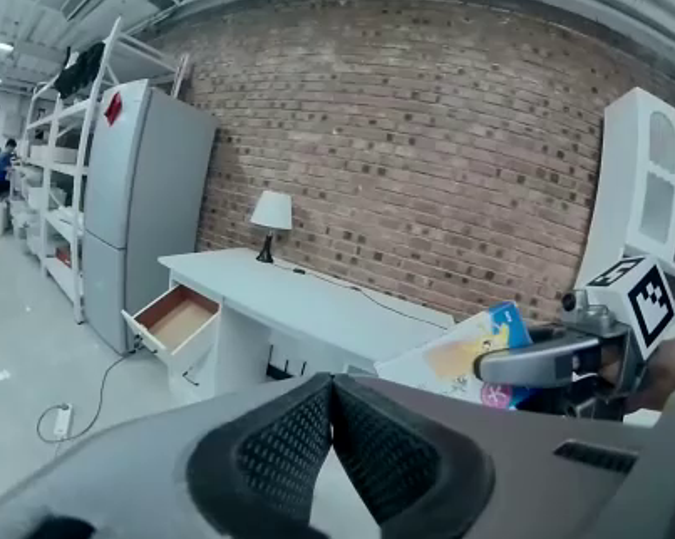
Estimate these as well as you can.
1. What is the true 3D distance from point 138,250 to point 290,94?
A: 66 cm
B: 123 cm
B: 123 cm
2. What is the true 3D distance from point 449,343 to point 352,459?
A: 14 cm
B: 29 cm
A: 14 cm
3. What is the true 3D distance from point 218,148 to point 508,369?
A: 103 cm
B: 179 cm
B: 179 cm
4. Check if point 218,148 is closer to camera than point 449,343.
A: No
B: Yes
A: No
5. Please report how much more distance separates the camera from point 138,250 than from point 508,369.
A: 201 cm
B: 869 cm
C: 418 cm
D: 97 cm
D: 97 cm
